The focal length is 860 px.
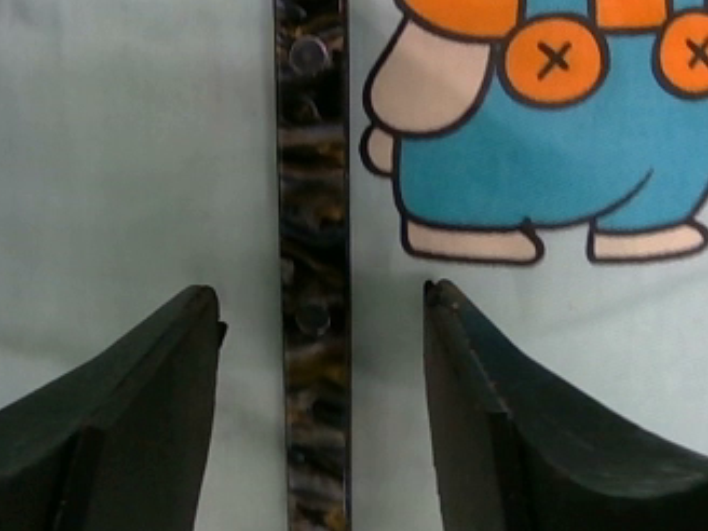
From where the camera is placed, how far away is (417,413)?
164 mm

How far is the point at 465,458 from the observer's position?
99 millimetres

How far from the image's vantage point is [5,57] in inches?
5.74

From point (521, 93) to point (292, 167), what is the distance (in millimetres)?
41

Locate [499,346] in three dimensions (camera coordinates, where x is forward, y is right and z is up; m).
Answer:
(0.110, 0.018, -0.010)

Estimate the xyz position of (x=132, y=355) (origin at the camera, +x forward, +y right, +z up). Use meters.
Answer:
(0.108, -0.028, -0.011)

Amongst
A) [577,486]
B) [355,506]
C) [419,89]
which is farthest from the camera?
[355,506]

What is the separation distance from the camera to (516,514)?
7.0cm

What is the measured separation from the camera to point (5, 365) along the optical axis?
165mm

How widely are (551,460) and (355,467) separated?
0.100 meters

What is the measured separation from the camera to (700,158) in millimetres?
146

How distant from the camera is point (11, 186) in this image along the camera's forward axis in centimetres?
15.3

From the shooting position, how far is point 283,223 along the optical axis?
5.87 inches

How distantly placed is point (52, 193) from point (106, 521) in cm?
8.4

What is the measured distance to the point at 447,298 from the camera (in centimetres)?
13.2

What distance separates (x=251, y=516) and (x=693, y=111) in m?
0.113

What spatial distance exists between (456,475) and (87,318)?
83mm

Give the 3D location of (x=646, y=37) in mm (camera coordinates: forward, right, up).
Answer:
(139, 49, 38)

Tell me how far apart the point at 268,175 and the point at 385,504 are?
0.226ft

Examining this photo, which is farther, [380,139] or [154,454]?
[380,139]

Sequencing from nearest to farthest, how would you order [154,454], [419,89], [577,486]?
1. [577,486]
2. [154,454]
3. [419,89]

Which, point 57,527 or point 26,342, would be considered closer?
point 57,527
